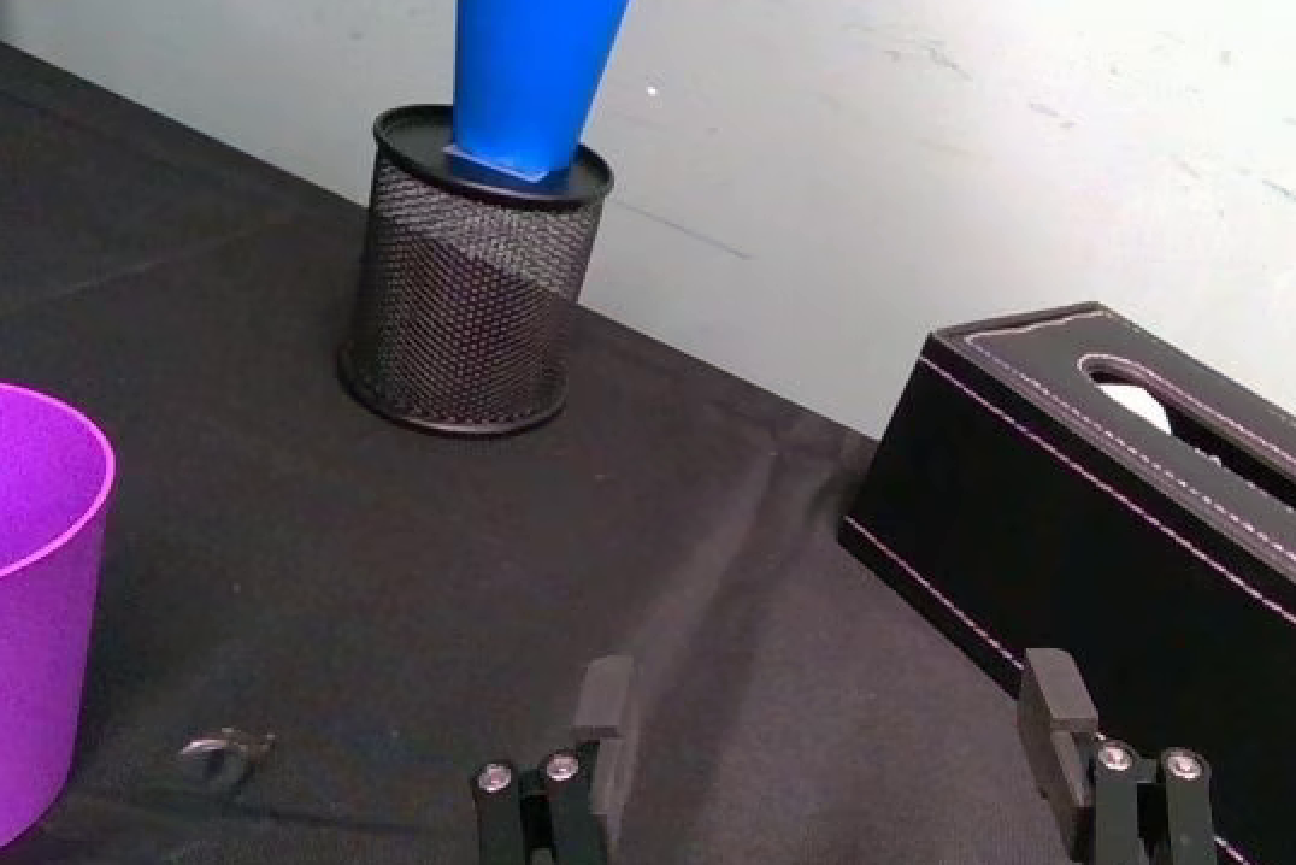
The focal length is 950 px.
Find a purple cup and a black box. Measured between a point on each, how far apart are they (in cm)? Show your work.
Purple cup: pixel (51, 461), depth ≈ 18.7 cm
Black box: pixel (1273, 608), depth ≈ 25.7 cm
Difference in the image plane ≈ 28.5 cm
Depth difference = 25.7 - 18.7 = 7.0 cm
Distance = √(difference in the image plane² + depth difference²) = √(28.5² + 7.0²) = 29.3 cm
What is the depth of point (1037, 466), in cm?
30.2
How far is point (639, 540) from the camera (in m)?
0.332
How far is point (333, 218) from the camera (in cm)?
46.5
